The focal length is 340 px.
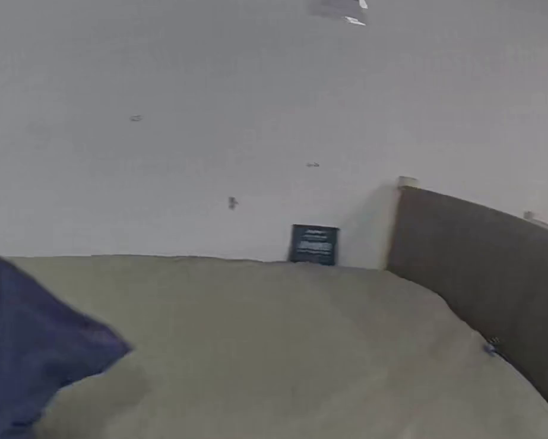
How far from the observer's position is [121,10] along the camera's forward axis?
3.189 feet

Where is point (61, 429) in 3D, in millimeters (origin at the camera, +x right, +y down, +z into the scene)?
(-258, 251, 298)

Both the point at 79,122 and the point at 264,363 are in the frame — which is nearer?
the point at 264,363

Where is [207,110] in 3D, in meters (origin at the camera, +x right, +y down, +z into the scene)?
(-0.206, -0.369, 1.096)

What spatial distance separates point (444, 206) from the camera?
92.4 cm

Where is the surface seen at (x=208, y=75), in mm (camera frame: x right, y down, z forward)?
(-196, -489, 1075)

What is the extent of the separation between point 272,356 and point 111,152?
34.50 inches

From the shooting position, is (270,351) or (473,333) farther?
(473,333)

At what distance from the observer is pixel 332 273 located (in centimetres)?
106.7

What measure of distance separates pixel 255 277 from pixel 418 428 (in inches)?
25.21

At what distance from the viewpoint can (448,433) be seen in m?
0.39

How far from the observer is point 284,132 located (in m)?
1.16

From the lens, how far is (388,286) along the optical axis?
968 millimetres

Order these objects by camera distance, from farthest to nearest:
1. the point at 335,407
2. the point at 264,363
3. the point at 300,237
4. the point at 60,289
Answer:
the point at 300,237
the point at 60,289
the point at 264,363
the point at 335,407

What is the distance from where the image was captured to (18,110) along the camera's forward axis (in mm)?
949

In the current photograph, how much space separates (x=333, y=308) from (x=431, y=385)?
321 millimetres

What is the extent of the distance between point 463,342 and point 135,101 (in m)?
1.15

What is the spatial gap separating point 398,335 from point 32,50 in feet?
4.64

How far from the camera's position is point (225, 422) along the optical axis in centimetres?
37.6

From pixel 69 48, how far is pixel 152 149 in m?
0.49

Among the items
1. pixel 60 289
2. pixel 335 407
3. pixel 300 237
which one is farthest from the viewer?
pixel 300 237

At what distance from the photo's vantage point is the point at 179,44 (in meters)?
1.04

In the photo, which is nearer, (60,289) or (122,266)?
(60,289)
